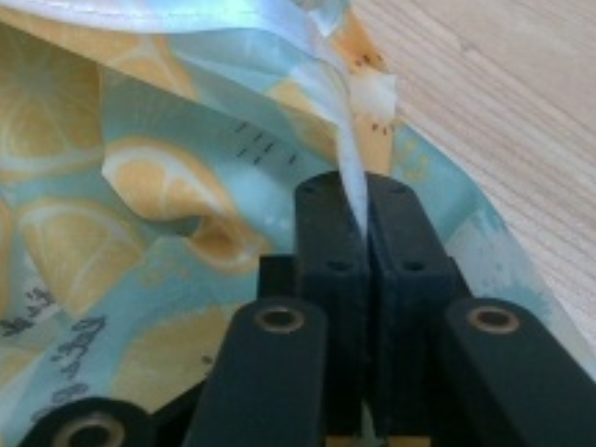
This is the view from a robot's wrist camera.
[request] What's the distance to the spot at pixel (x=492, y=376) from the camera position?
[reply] about 6.1 centimetres
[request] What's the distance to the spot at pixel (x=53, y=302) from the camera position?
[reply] about 12.7 centimetres
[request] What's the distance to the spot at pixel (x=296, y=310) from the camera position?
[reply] about 7.4 centimetres
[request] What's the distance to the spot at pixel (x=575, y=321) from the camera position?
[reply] about 12.6 centimetres
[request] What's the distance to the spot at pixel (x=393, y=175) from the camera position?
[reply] about 11.6 centimetres
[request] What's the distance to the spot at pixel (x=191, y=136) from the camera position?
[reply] about 11.2 centimetres
